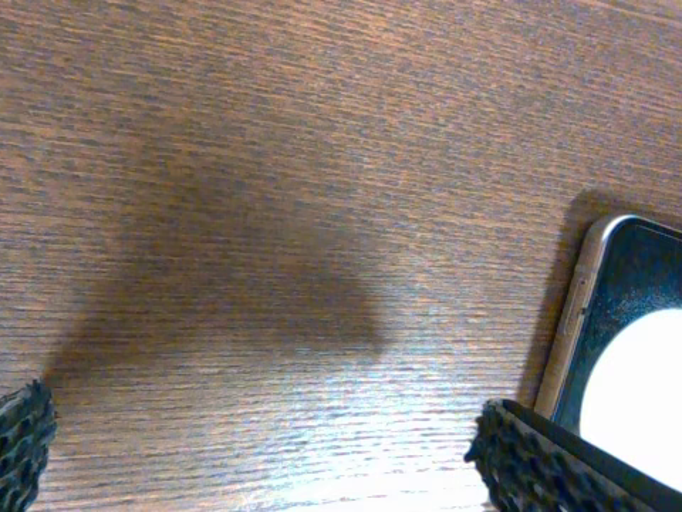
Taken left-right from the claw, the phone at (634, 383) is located 10.4 cm right.
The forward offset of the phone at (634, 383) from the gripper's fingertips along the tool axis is 3.1 cm.
